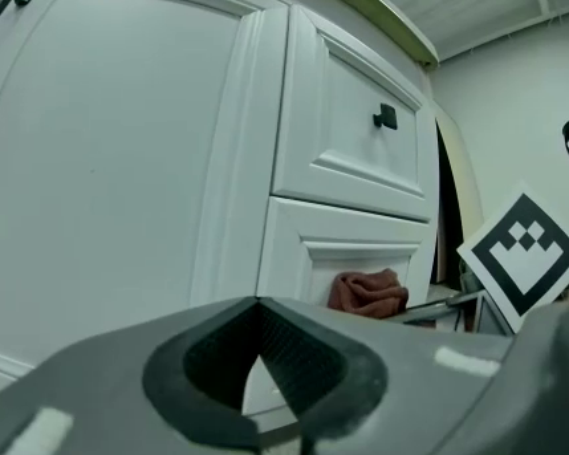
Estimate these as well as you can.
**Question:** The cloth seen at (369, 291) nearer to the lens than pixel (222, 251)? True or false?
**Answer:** false

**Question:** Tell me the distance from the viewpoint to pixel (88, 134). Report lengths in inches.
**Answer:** About 3.4 in.

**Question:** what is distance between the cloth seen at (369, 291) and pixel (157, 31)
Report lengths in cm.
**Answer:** About 29.5 cm.

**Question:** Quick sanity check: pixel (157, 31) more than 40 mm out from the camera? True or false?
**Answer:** true

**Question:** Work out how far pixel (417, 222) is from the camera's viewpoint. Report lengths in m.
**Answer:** Approximately 0.287 m.

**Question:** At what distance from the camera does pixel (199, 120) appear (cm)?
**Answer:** Looks like 12.6 cm.

